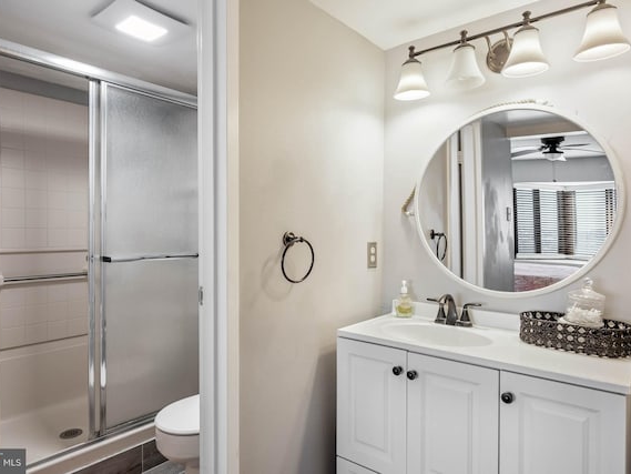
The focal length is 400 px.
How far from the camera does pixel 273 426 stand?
154cm

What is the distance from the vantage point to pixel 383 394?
1.55 metres

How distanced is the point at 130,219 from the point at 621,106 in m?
2.35

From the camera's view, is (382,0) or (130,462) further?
(130,462)

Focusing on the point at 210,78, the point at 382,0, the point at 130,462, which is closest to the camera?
the point at 210,78

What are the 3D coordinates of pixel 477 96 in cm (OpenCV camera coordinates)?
(74, -64, 185)

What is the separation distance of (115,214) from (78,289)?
0.93 m

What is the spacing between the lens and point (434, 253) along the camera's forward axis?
1.95 meters

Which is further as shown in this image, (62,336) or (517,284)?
(62,336)

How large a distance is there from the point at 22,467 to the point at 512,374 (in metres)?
1.28

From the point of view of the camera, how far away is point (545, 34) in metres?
1.69

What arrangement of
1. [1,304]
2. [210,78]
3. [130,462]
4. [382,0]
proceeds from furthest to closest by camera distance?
[1,304]
[130,462]
[382,0]
[210,78]

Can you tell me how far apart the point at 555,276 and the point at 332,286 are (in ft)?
3.01

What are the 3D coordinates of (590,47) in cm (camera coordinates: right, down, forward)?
(96, -66, 143)

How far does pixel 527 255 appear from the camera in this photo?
1.74 metres

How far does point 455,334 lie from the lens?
176 centimetres

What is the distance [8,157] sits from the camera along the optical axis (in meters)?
2.44

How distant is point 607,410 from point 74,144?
10.3 ft

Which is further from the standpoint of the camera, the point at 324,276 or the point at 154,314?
the point at 154,314

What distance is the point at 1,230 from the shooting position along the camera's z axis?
2405 mm

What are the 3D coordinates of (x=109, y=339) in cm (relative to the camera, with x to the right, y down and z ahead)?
(-114, 56, 218)

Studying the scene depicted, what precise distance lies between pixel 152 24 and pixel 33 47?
80 centimetres

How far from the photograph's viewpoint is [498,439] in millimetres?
1307
